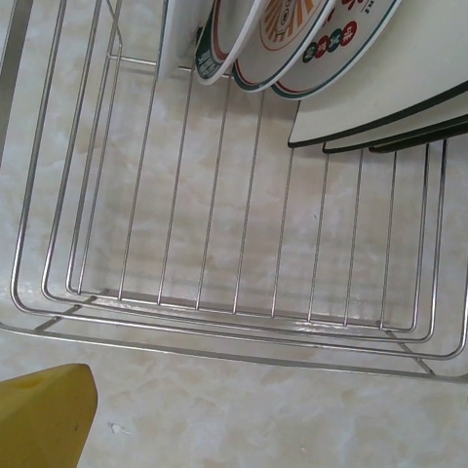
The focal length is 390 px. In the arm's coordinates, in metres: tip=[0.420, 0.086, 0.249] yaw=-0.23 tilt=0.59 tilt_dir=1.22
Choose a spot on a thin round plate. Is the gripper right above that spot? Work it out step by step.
Thin round plate: pixel (234, 19)
Going straight down, the gripper lands at: (259, 315)
Offset right in the picture ~ -0.019 m
Offset up in the picture ~ 0.193 m
Picture right, in the arm's axes = (cos(yaw), sin(yaw)) = (cos(-0.23), sin(-0.23)) = (0.974, -0.228)
Picture up, in the arm's axes = (-sin(yaw), cos(yaw)) = (0.228, 0.974)
Move = offset right * picture right + offset up * picture up = -0.019 * (0.974, -0.228) + 0.193 * (0.228, 0.974) = (0.025, 0.192) m
Target = tip + move = (0.420, 0.086) + (0.025, 0.192) = (0.445, 0.278) m
Length of the move = sqrt(0.025**2 + 0.192**2) = 0.194 m
Lined up (within 0.02 m)? 0.194 >= 0.02, so no
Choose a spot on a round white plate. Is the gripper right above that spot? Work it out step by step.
Round white plate: pixel (291, 23)
Going straight down, the gripper lands at: (259, 315)
Offset right in the picture ~ 0.018 m
Offset up in the picture ~ 0.200 m
Picture right, in the arm's axes = (cos(yaw), sin(yaw)) = (cos(-0.23), sin(-0.23)) = (0.974, -0.228)
Picture up, in the arm's axes = (-sin(yaw), cos(yaw)) = (0.228, 0.974)
Move = offset right * picture right + offset up * picture up = 0.018 * (0.974, -0.228) + 0.200 * (0.228, 0.974) = (0.063, 0.191) m
Target = tip + move = (0.420, 0.086) + (0.063, 0.191) = (0.483, 0.277) m
Length of the move = sqrt(0.063**2 + 0.191**2) = 0.201 m
Lined up (within 0.02 m)? 0.201 >= 0.02, so no
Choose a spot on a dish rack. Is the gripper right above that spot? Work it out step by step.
Dish rack: pixel (154, 218)
Going straight down, the gripper lands at: (259, 315)
Offset right in the picture ~ -0.090 m
Offset up in the picture ~ 0.083 m
Picture right, in the arm's axes = (cos(yaw), sin(yaw)) = (cos(-0.23), sin(-0.23)) = (0.974, -0.228)
Picture up, in the arm's axes = (-sin(yaw), cos(yaw)) = (0.228, 0.974)
Move = offset right * picture right + offset up * picture up = -0.090 * (0.974, -0.228) + 0.083 * (0.228, 0.974) = (-0.069, 0.101) m
Target = tip + move = (0.420, 0.086) + (-0.069, 0.101) = (0.351, 0.187) m
Length of the move = sqrt((-0.069)**2 + 0.101**2) = 0.122 m
Lined up (within 0.02 m)? 0.122 >= 0.02, so no
